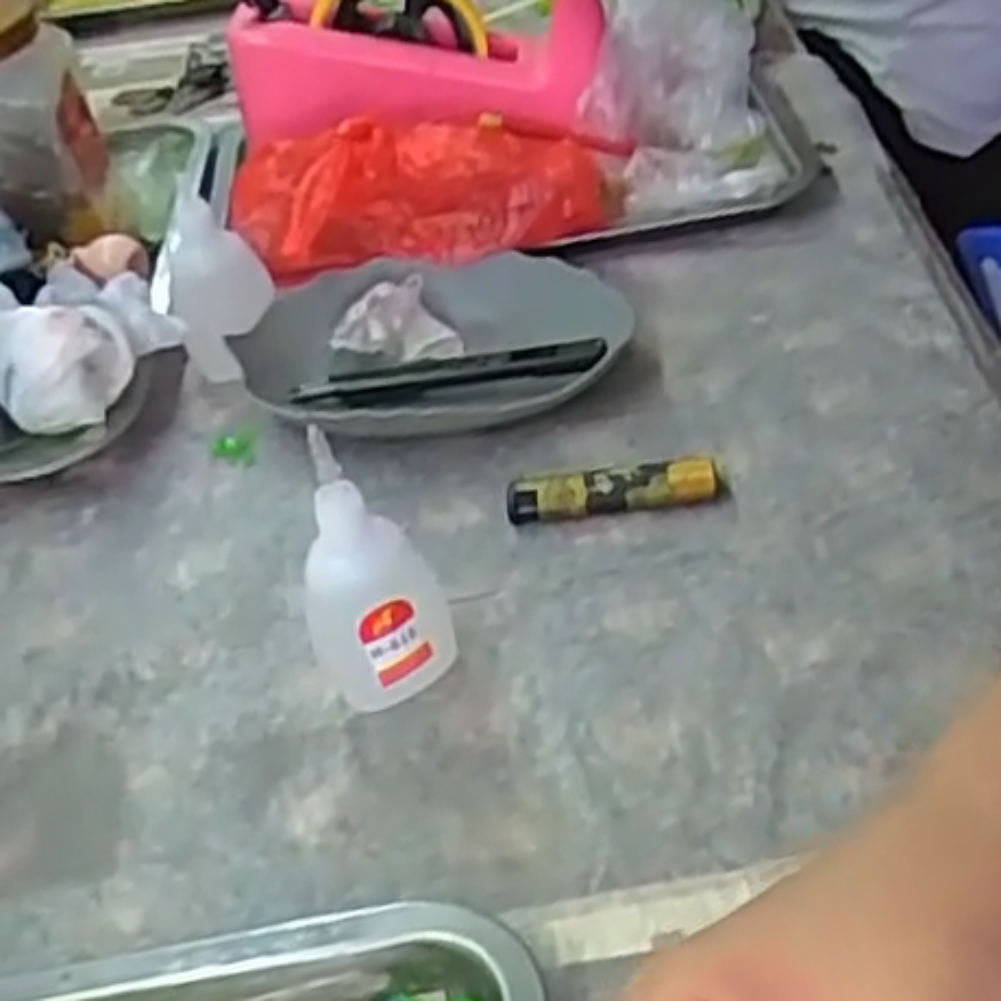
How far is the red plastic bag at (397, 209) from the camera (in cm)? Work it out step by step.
Endpoints: (230, 217), (602, 164)
Actual size ≈ 17.7 cm
Size in pixels = √((602 − 230)² + (217 − 164)²) = 376 px
Focal length ≈ 1350 px
Distance = focal length × actual size / size in pixels = 1350 × 17.7 / 376 = 63.6 cm
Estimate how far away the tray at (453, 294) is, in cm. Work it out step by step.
Endpoints: (233, 355), (635, 332)
Actual size ≈ 17.7 cm
Size in pixels = √((635 − 233)² + (355 − 332)²) = 403 px
Distance = focal length × actual size / size in pixels = 1350 × 17.7 / 403 = 59.3 cm
